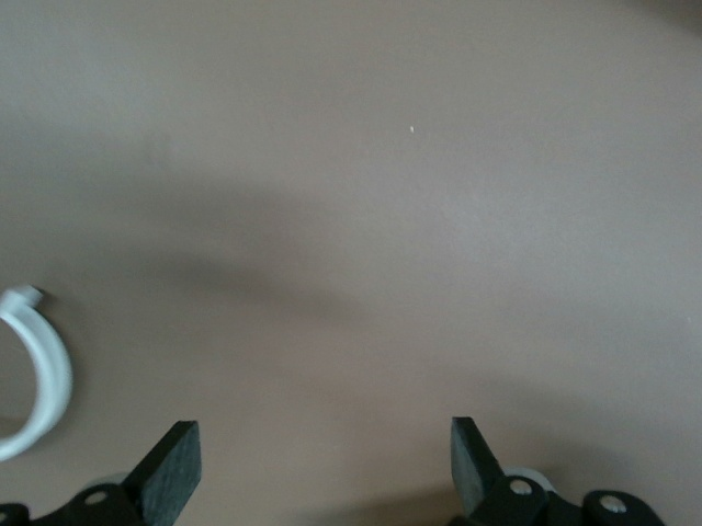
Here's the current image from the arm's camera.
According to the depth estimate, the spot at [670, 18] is 0.351 m from the camera.
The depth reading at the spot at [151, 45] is 0.339 m.
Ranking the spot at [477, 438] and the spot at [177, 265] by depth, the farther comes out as the spot at [177, 265].
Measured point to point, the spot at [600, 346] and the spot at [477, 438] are 0.337 m apart.
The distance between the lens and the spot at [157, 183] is 0.359 m.
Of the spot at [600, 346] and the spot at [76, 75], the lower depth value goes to the spot at [76, 75].
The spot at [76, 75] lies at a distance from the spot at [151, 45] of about 0.066 m.
